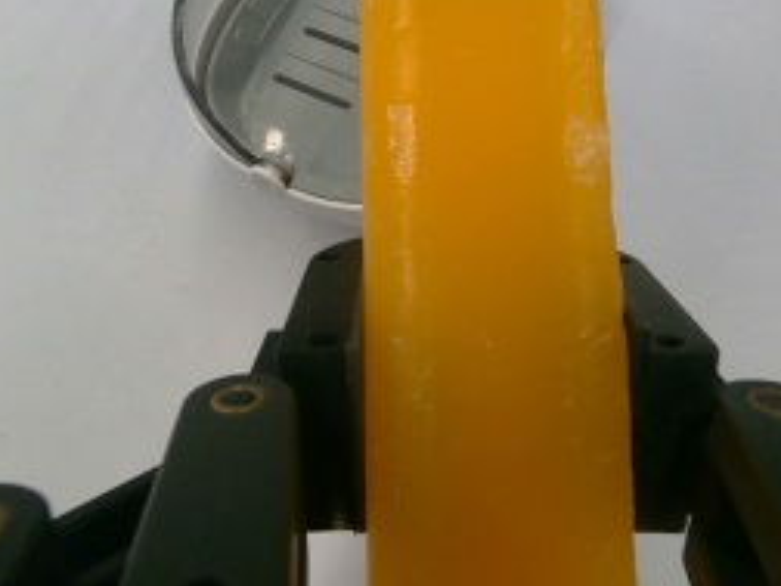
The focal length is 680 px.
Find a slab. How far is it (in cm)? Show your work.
Pixel: (497, 327)
Edge pixels: (363, 317), (623, 309)
Size in pixels = sqrt((623 - 363)^2 + (317 - 309)^2) = 260 px
True size: about 3.3 cm
Depth = focal length * true size / size in pixels = 680 * 3.3 / 260 = 8.6 cm
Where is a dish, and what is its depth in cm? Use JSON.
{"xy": [268, 72], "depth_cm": 18.4}
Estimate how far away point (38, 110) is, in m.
0.21
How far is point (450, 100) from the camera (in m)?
0.09
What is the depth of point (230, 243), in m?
0.20
